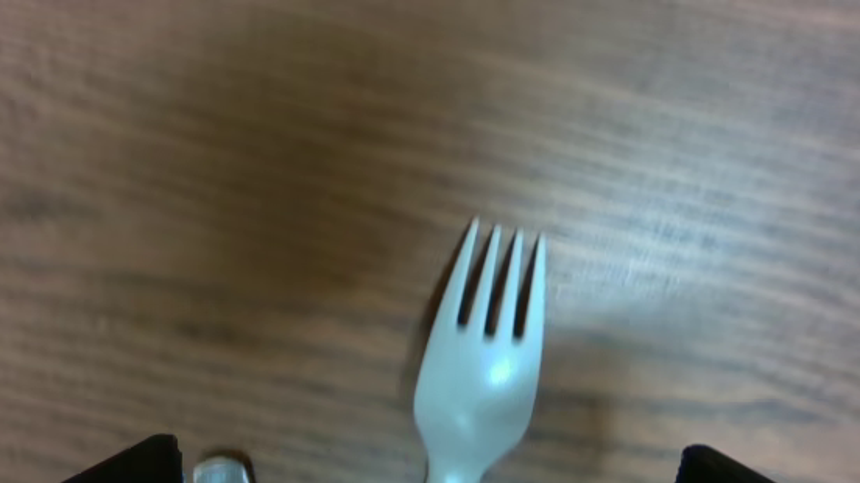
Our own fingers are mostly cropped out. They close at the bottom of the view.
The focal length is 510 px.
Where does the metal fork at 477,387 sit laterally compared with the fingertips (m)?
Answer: right by 0.011
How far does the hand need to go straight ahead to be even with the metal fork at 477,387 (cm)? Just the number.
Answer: 2.0
